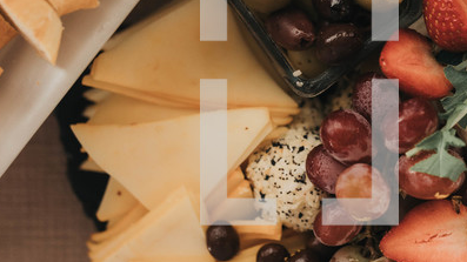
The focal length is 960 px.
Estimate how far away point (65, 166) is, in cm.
49.3
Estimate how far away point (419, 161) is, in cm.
39.8
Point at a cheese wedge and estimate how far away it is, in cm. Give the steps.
Position in the image: (187, 62)
Edge pixels: (95, 58), (293, 100)
Apparent span = √((293 − 95)² + (100 − 58)²) = 202 px
True span ≈ 9.2 cm
Depth = focal length × true span / apparent span = 960 × 9.2 / 202 = 43.7 cm
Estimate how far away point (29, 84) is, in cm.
37.0
